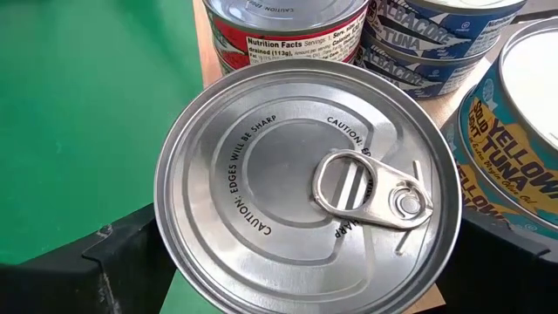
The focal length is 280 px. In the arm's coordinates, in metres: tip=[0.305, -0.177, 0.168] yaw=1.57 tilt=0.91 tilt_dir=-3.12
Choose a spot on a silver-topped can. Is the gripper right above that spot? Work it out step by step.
Silver-topped can: at (306, 183)
Where the gripper would land: (306, 205)
Error right in the picture ≈ -0.002 m
Error up in the picture ≈ -0.001 m
Picture right, in the arm's axes = (cos(yaw), sin(yaw)) = (cos(1.57), sin(1.57)) = (0.001, 1.000)
Picture up, in the arm's axes = (-sin(yaw), cos(yaw)) = (-1.000, 0.001)
Move = error right × picture right + error up × picture up = -0.002 × (0.001, 1.000) + (-0.001) × (-1.000, 0.001) = (0.001, -0.002) m
Goal = tip + move = (0.305, -0.177) + (0.001, -0.002) = (0.306, -0.179) m
Length of the move = √(0.001² + (-0.002)²) = 0.002 m
Lined up (within 0.02 m)? 0.002 < 0.02, so yes
